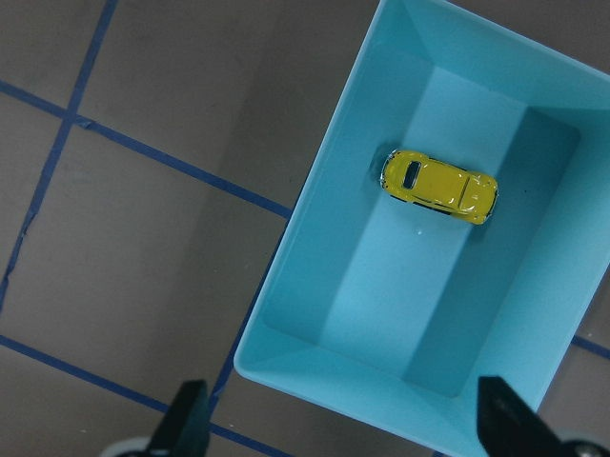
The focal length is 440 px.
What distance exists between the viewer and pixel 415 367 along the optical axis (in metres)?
0.455

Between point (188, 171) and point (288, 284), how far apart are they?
0.488 feet

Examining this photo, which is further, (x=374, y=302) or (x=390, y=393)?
(x=374, y=302)

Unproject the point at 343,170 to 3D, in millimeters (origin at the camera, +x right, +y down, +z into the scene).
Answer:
(36, -56, 433)

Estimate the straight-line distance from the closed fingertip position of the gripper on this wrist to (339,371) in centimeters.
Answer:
26.8

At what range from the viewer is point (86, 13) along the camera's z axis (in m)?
0.418

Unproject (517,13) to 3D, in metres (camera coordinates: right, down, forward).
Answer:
(0.198, -0.203, 0.416)

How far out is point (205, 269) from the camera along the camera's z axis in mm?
446

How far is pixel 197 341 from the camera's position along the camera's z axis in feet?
1.492

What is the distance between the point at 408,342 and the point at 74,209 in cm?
36.0

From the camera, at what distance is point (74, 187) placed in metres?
0.438

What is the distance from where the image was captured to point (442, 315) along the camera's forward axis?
449mm

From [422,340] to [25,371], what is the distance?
41.4 centimetres

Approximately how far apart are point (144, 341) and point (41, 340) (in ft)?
0.352

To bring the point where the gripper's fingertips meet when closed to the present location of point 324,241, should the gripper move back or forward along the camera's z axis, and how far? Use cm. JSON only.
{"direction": "forward", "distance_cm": 28.0}

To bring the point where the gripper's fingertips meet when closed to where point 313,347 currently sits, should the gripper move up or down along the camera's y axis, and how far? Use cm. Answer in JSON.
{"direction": "down", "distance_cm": 6.2}

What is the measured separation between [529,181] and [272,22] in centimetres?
29.1

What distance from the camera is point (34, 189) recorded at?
0.438 m

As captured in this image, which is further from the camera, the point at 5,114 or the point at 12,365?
the point at 12,365

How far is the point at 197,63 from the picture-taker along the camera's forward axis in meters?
0.423

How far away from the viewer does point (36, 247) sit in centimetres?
44.5

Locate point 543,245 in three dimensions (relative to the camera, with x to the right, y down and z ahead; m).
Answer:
(0.226, 0.016, 0.423)

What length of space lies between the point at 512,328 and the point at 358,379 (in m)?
0.153

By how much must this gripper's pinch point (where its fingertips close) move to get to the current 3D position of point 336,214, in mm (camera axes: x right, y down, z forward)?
(18, -71, 277)
